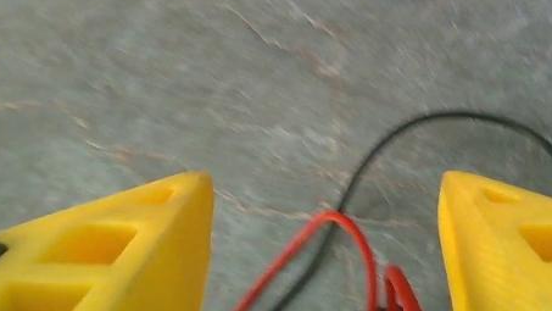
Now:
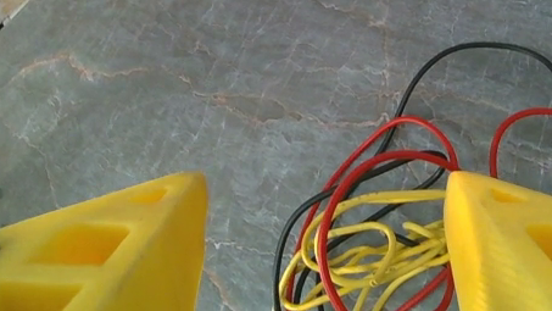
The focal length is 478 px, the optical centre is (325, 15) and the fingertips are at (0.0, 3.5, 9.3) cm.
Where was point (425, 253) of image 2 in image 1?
out of view
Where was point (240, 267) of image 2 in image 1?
out of view
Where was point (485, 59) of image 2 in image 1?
[469, 137]
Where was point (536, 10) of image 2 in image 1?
[543, 72]
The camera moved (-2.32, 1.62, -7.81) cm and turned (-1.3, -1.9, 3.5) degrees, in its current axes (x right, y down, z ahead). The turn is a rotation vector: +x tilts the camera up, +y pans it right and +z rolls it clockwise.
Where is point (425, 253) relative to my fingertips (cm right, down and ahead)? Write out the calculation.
Match in image 1: out of view, so can't triangulate
Depth by eye: about 19.5 cm
Right of the camera = (x - centre x) * depth / focal length = (425 - 325) * 19.5 / 478 = 4.1 cm
Down from the camera = (y - centre y) * depth / focal length = (253 - 15) * 19.5 / 478 = 9.7 cm
From the fingertips = (right, down, depth) - fingertips = (4.1, 9.7, 19.5) - (0.0, 3.5, 9.3) = (4.1, 6.2, 10.2) cm
Is that point where the fingertips would close? no
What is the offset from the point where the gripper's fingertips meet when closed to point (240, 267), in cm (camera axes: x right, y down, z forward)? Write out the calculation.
Match in image 1: out of view, so can't triangulate
Depth by eye: about 26.2 cm
Right of the camera = (x - centre x) * depth / focal length = (240 - 325) * 26.2 / 478 = -4.7 cm
Down from the camera = (y - centre y) * depth / focal length = (267 - 15) * 26.2 / 478 = 13.8 cm
From the fingertips = (right, down, depth) - fingertips = (-4.7, 13.8, 26.2) - (0.0, 3.5, 9.3) = (-4.7, 10.3, 16.9) cm
Is that point where the fingertips would close? no
